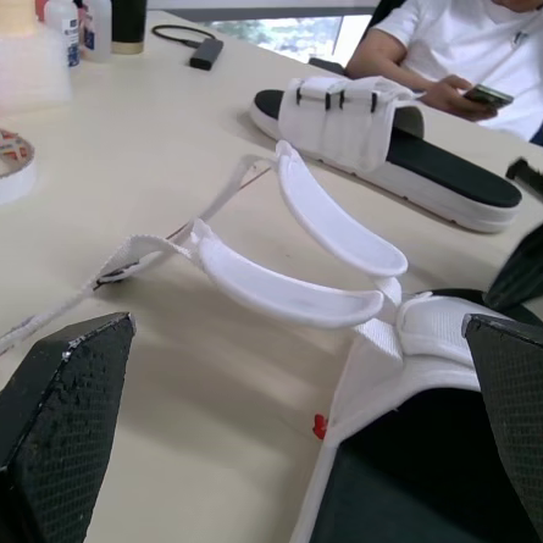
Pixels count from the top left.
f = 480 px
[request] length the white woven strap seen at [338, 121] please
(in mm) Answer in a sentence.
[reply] Measured along its longest side, the white woven strap seen at [338, 121] is about 131 mm.
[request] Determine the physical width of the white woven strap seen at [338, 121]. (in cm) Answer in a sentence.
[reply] Width-wise, the white woven strap seen at [338, 121] comes in at 7.3 cm.
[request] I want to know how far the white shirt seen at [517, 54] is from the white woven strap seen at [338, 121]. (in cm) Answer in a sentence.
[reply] distance from the white shirt seen at [517, 54] to the white woven strap seen at [338, 121] is roughly 90.7 cm
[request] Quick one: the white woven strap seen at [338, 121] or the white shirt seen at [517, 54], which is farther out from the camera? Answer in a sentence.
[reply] Out of the white shirt seen at [517, 54] and the white woven strap seen at [338, 121], the one further from the camera is the white shirt.
